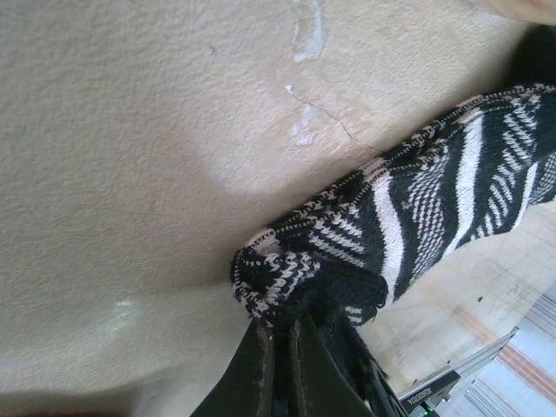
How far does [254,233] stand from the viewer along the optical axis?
9.7cm

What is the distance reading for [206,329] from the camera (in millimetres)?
109

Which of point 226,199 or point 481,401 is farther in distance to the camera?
point 481,401

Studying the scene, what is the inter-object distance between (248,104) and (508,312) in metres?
0.471

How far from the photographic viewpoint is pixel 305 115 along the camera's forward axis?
85 millimetres

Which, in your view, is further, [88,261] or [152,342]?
[152,342]

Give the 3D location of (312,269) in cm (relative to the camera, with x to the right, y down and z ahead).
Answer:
(1.0, 1.6, 8.8)

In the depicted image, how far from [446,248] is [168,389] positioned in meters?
0.122

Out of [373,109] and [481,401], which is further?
[481,401]

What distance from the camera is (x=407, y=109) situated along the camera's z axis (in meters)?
0.104

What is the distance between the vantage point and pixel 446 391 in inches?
16.67

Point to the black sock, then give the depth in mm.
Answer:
[417, 217], 118 mm

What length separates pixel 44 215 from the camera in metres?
0.064

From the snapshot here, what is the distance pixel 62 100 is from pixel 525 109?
13.4cm

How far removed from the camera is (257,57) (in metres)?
0.070

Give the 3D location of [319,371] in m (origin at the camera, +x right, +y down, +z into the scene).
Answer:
(0.008, 0.030, 0.062)

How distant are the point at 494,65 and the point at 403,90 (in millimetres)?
46

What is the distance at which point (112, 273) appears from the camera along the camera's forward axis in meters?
0.079
